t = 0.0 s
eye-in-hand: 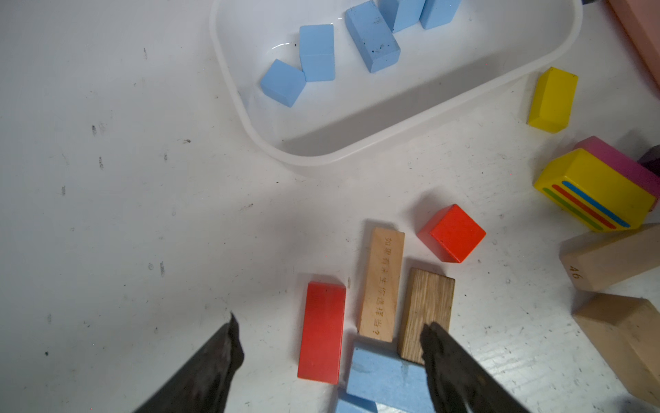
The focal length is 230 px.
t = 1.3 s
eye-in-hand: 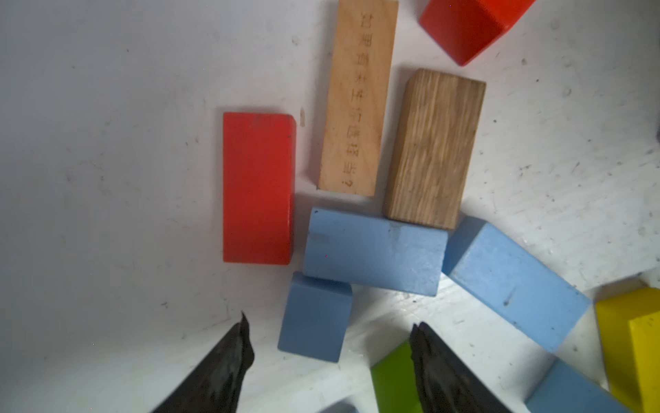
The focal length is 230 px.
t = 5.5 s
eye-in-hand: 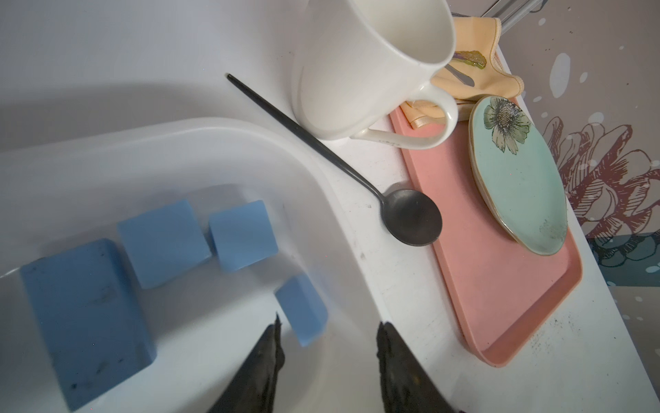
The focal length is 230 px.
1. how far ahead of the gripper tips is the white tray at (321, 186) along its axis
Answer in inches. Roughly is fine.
2 inches from the fingertips.
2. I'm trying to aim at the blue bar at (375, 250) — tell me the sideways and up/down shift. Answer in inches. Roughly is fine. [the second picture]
The move is 1 inch to the right and 1 inch up.
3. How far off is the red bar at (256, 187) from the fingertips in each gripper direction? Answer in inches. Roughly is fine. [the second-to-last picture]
The fingertips need to go 1 inch to the left, 2 inches up and 1 inch forward.
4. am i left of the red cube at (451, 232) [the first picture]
Yes
